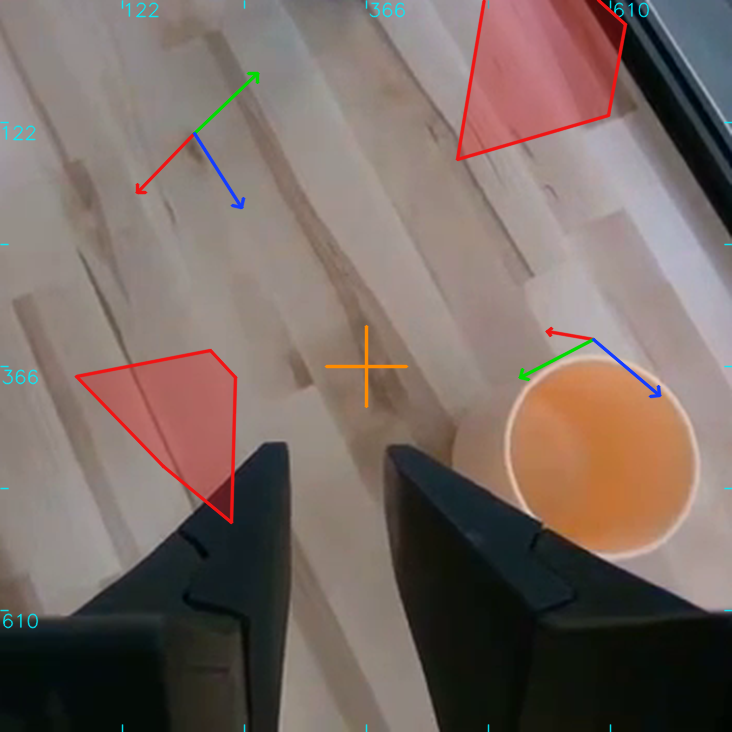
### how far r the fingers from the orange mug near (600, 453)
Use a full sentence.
The separation between the fingertips and the orange mug near (600, 453) measures 0.281 meters.

